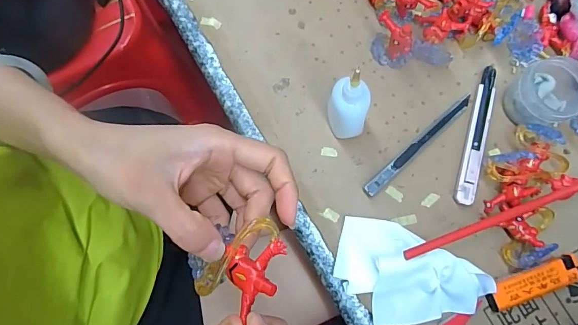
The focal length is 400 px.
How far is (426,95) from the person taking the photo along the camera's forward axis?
36.8cm

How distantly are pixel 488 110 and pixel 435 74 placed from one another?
58mm

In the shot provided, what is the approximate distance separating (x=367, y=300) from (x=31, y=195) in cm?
27.8

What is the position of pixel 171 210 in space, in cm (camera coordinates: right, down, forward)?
(-6.3, 2.6, 21.5)

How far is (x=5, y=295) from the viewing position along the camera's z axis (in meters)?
0.259

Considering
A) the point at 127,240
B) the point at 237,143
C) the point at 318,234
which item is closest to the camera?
the point at 237,143

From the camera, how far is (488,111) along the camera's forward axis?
1.186 feet

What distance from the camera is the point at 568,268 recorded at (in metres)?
0.329

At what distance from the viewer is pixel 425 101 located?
14.49 inches

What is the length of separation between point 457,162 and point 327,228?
0.133 meters

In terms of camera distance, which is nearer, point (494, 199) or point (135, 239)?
point (494, 199)

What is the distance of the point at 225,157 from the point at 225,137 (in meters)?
0.012

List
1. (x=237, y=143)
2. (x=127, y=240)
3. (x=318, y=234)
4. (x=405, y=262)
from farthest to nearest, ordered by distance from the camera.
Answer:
1. (x=127, y=240)
2. (x=318, y=234)
3. (x=405, y=262)
4. (x=237, y=143)

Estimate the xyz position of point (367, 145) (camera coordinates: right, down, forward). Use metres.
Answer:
(0.070, -0.015, 0.357)

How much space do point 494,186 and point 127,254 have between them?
34.6 cm

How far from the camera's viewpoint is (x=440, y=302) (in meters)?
0.325

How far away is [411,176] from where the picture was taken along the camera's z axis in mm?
352

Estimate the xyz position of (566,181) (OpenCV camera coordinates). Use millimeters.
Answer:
(246, 16, 350)

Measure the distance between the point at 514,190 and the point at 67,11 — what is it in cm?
68.6

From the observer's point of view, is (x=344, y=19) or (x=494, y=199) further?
(x=344, y=19)

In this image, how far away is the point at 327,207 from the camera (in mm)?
347

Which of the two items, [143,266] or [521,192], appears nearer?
[521,192]

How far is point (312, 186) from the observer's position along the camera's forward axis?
35.2 cm
